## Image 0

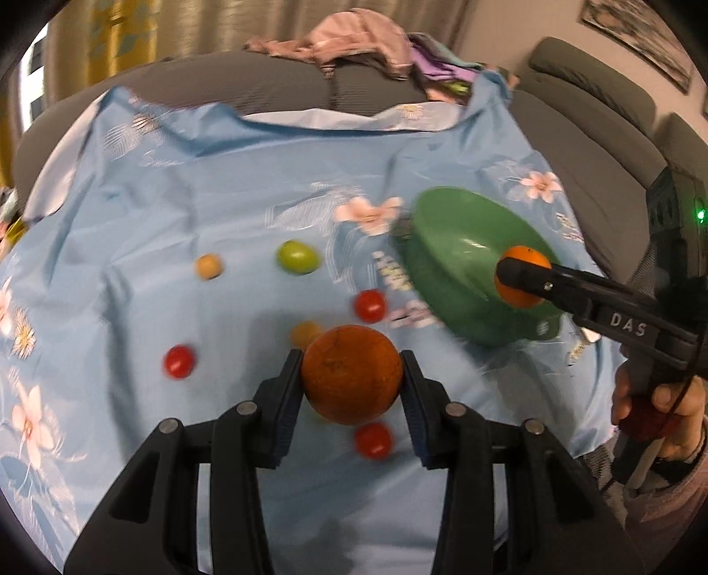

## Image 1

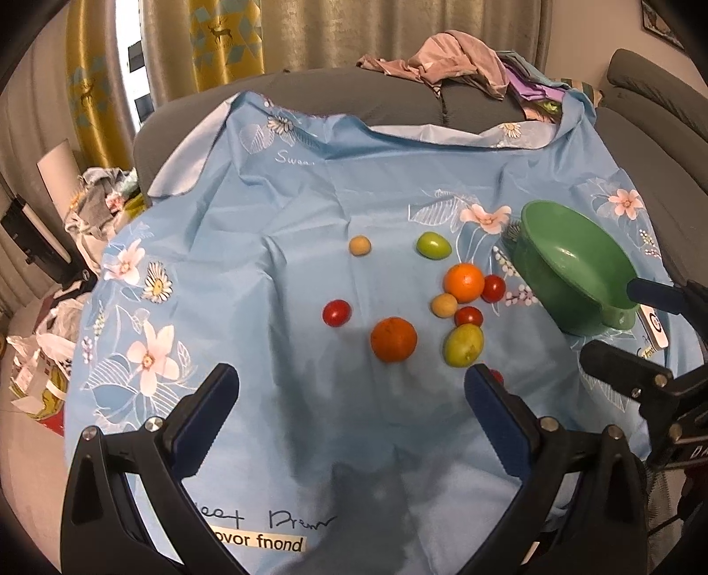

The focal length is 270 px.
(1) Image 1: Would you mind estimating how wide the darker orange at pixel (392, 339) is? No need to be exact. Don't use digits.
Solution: four centimetres
